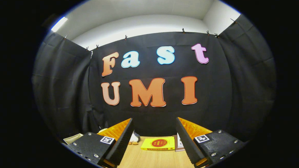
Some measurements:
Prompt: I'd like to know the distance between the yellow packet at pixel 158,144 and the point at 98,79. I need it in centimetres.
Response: 112.6 centimetres

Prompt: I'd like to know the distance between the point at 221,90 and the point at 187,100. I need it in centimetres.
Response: 40.2 centimetres

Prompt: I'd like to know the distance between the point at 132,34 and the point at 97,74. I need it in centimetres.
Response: 81.7 centimetres

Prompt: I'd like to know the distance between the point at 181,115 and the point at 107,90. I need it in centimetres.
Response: 89.8 centimetres

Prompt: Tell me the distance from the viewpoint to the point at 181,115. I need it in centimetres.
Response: 71.7 centimetres

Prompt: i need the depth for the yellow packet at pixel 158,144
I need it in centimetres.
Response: 48.2 centimetres

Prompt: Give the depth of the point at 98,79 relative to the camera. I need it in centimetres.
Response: 103.5 centimetres

